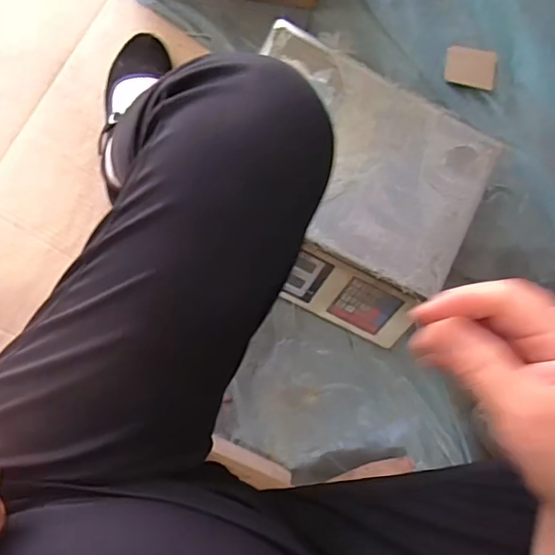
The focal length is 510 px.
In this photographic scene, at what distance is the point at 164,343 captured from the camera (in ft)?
1.078

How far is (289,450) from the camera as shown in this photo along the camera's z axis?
27.38 inches

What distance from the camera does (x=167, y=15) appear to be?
70.4 centimetres

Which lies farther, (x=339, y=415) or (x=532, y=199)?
(x=532, y=199)

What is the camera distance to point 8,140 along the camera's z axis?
0.685 metres

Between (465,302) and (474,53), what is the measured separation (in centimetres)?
65.5

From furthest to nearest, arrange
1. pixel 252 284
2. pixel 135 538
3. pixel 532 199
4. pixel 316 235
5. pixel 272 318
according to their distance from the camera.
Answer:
pixel 532 199 → pixel 272 318 → pixel 316 235 → pixel 252 284 → pixel 135 538

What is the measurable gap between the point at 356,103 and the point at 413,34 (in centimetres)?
20.7

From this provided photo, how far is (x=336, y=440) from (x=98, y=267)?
501 mm

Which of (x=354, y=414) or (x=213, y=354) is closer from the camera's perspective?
(x=213, y=354)

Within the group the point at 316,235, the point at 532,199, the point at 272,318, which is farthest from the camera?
the point at 532,199

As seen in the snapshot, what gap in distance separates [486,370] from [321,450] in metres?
0.502

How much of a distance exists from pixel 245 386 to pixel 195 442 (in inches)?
12.11

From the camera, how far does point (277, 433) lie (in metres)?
0.699

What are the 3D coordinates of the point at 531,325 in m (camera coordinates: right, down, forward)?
(0.117, 0.022, 0.235)

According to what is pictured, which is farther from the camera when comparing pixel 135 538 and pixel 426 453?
pixel 426 453

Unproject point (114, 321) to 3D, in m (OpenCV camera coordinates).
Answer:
(-0.094, 0.025, 0.293)

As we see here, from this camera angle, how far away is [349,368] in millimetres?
701

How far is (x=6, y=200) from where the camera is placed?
657mm

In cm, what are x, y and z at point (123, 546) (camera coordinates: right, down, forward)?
(-8.4, 14.6, 27.6)

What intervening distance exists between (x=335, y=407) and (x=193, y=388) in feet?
1.217

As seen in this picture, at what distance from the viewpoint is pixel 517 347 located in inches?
9.57

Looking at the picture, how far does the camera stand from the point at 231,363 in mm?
394
